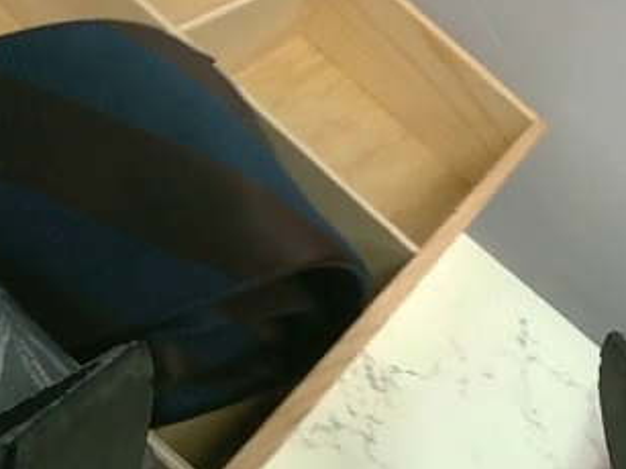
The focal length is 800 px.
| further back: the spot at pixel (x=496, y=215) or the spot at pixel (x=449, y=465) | spot at pixel (x=496, y=215) |
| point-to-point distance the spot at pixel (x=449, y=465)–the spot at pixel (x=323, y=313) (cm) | 9 |
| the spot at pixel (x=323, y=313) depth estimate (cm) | 22 |
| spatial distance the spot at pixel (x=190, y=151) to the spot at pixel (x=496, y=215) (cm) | 25 |
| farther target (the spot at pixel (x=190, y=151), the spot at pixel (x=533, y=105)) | spot at pixel (x=533, y=105) |
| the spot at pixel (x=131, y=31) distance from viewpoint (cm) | 18 |
